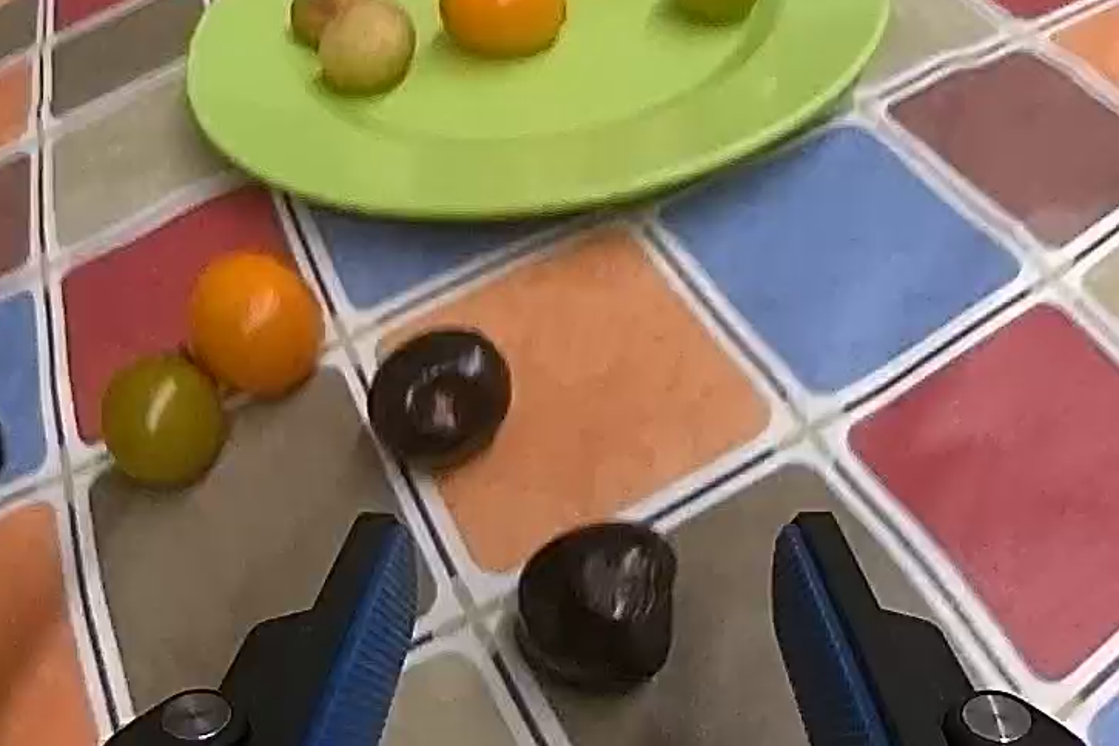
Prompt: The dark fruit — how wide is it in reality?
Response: 26 millimetres

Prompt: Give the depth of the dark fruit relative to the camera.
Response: 146 millimetres

